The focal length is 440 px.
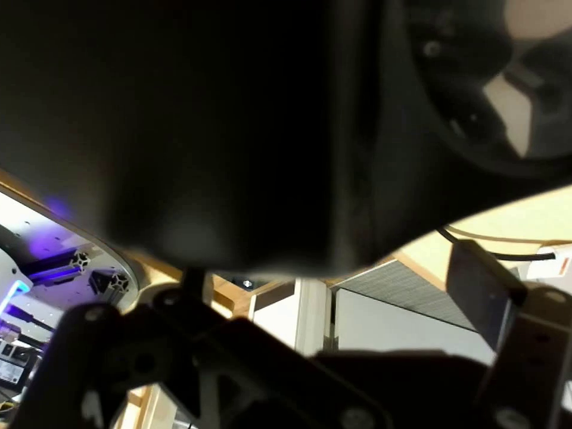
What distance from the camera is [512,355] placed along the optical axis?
9.1 cm

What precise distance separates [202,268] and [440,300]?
2165 millimetres

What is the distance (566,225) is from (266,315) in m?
1.795

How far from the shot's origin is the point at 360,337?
2.064 m

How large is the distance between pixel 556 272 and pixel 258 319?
181.2 centimetres

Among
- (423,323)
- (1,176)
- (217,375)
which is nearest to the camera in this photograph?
(217,375)

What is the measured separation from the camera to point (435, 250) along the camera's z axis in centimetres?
54.9

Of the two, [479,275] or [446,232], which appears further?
[446,232]

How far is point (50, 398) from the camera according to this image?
0.255 feet

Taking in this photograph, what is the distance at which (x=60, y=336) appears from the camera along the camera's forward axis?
3.75 inches

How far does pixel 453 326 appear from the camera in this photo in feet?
7.488

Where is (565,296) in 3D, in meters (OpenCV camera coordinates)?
(0.074, 0.022, 0.122)

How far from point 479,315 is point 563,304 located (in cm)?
2.9

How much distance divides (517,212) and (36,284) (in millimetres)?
611

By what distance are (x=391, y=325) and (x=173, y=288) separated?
2173 millimetres

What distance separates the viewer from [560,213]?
1.567 feet

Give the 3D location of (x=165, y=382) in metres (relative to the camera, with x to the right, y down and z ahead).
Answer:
(-0.032, 0.044, 0.112)

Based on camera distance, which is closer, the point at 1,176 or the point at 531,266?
the point at 1,176

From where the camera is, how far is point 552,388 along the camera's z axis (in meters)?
0.080

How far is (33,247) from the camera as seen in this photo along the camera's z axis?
558 mm

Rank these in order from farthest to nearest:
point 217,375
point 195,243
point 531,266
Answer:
1. point 531,266
2. point 195,243
3. point 217,375

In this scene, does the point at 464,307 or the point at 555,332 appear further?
the point at 464,307

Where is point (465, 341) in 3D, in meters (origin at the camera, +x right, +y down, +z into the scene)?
(0.889, 0.634, 2.262)
